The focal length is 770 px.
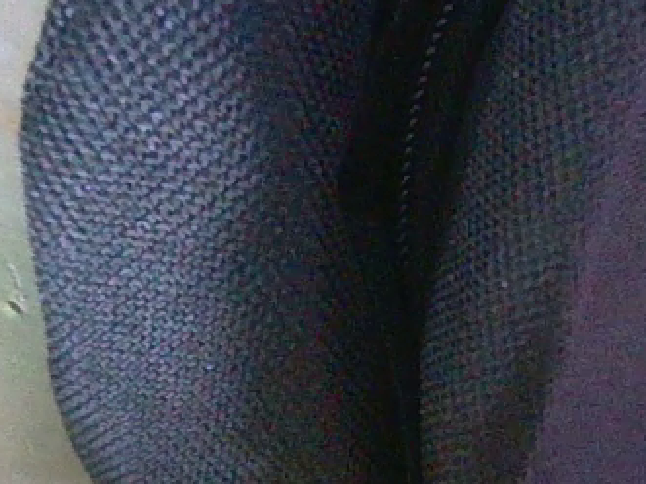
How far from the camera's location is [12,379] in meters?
0.082

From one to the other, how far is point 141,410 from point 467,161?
4.0 cm

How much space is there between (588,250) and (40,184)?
0.161 ft

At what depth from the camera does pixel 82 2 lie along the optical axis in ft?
0.218

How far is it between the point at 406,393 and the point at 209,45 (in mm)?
41

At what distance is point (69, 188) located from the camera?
0.072 metres

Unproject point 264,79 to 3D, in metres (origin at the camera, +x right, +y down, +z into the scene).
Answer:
(-0.005, -0.014, 0.068)

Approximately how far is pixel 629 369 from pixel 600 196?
0.076 metres

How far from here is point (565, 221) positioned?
0.219 feet

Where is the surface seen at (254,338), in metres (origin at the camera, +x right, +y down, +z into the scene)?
(-0.006, 0.009, 0.076)

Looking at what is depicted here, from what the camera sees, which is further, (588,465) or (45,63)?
(588,465)

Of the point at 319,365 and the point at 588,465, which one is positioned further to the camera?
the point at 588,465

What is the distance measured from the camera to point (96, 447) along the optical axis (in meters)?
0.081

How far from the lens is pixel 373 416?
0.273 feet

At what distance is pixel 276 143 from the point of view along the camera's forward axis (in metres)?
0.070

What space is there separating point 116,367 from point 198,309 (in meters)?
0.011

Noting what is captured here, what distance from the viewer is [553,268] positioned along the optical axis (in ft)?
0.222

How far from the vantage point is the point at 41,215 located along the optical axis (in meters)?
0.073

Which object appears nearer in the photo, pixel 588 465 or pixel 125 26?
pixel 125 26

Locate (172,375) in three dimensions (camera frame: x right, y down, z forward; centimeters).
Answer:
(-1.4, 1.3, 7.7)
